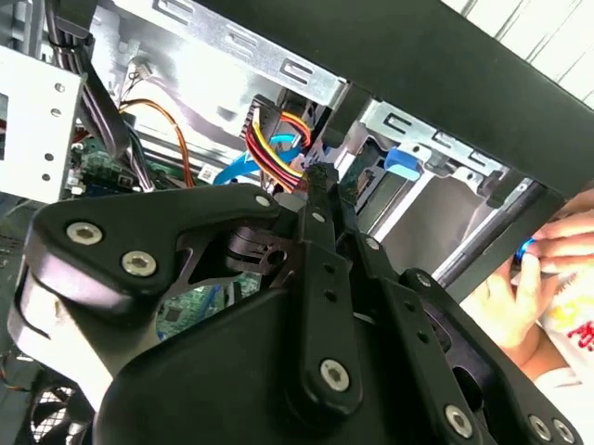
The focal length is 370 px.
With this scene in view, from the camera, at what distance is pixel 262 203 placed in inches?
4.33

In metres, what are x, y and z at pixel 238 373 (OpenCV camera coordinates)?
(-0.010, 0.027, 0.064)

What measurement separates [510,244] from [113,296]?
19.5 centimetres

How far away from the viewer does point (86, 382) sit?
0.066m

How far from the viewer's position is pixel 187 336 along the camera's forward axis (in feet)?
0.218

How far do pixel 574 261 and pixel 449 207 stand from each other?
8.66 inches

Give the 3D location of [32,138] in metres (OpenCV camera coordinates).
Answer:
(-0.101, -0.032, 0.140)

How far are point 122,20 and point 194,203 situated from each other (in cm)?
17.5

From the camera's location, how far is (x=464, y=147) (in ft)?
0.524

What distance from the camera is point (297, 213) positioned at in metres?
0.123

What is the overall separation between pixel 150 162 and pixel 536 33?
1.117 feet

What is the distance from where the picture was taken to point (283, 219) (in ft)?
0.384

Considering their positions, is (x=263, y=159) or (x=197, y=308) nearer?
(x=263, y=159)

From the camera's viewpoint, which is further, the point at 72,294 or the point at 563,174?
the point at 563,174

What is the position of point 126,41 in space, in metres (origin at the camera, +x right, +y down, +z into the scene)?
(-0.099, -0.105, 0.214)

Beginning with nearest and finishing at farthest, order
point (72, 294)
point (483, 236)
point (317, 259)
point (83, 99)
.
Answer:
point (72, 294) < point (317, 259) < point (83, 99) < point (483, 236)

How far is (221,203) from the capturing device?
100 mm

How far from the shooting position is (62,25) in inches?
4.45

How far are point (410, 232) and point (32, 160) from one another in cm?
23.2

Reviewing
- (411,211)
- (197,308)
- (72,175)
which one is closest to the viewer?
(411,211)

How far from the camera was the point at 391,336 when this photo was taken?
0.085 metres

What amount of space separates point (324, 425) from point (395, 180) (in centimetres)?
14.4

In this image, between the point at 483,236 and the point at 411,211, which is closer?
the point at 483,236
